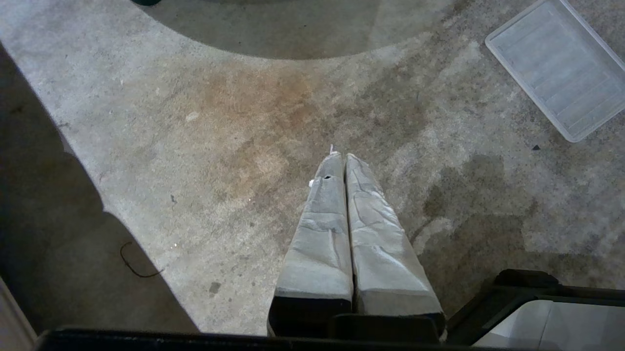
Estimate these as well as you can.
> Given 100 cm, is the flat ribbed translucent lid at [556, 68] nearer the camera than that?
Yep
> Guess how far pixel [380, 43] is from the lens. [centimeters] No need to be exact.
63 cm
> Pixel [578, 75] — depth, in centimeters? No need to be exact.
61 cm
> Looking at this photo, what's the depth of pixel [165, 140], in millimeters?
626 mm
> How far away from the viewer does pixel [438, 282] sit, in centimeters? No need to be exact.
57 cm
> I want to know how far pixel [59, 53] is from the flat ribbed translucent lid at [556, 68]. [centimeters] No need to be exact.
102 cm
